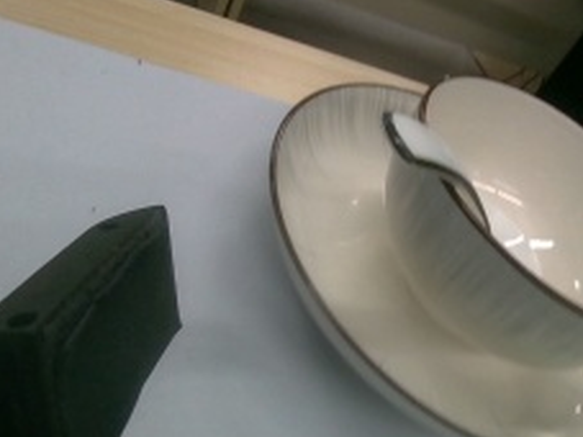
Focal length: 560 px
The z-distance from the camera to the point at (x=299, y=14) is 172.1 cm.
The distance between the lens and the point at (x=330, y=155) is 24.6 cm.
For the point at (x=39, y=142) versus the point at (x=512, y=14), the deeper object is the point at (x=512, y=14).
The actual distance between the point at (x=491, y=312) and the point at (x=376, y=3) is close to 149.0 cm.
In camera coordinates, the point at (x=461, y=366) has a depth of 20.5 cm.
